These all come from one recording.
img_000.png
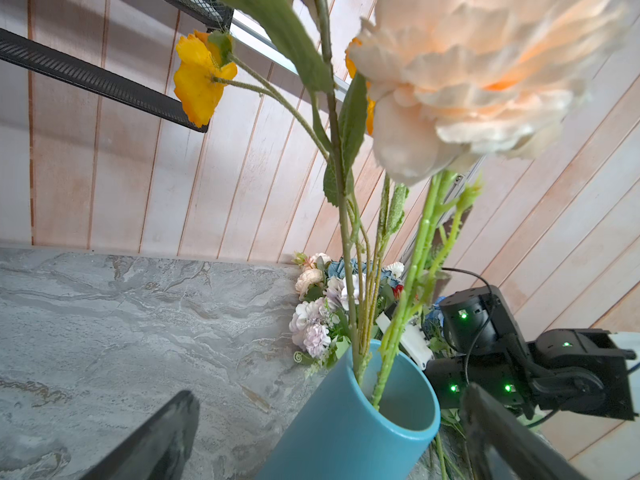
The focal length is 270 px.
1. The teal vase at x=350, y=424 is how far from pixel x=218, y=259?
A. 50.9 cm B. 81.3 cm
A
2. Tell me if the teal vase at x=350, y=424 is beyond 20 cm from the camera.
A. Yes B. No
B
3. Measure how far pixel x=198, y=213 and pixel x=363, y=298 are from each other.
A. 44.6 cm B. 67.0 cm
A
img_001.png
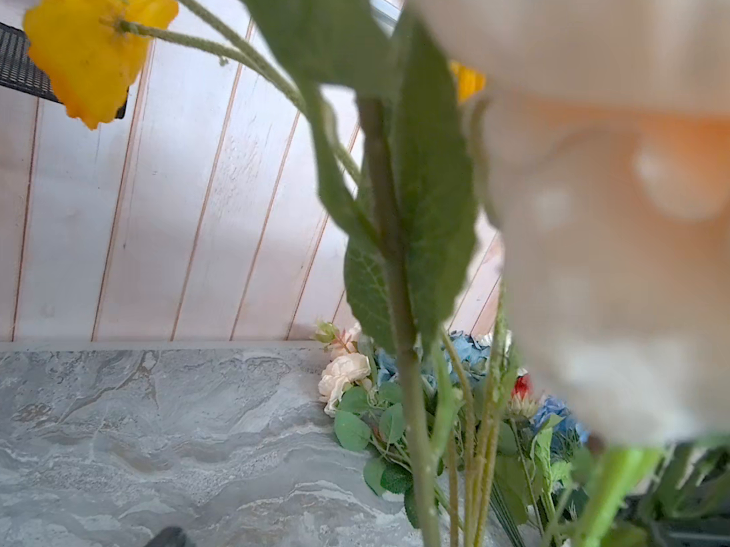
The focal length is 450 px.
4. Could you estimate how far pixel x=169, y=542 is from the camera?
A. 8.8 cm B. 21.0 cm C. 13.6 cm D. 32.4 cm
A
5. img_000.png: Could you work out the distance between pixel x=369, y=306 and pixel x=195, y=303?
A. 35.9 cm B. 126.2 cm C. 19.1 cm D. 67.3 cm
A
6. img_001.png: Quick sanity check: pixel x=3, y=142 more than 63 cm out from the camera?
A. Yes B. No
B
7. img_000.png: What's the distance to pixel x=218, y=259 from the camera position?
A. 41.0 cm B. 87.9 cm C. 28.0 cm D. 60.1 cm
D
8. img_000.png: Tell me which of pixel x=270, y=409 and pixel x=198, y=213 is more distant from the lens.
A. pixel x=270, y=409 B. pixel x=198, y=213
B
